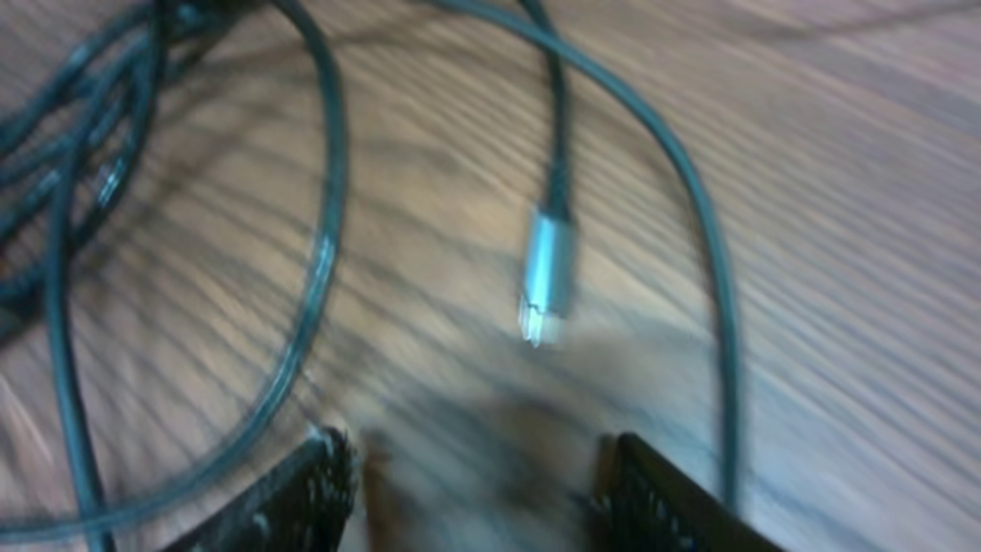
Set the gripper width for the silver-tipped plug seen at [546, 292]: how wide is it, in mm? 11 mm
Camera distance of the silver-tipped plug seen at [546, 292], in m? 0.11 m
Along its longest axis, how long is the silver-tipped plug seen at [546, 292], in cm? 3 cm
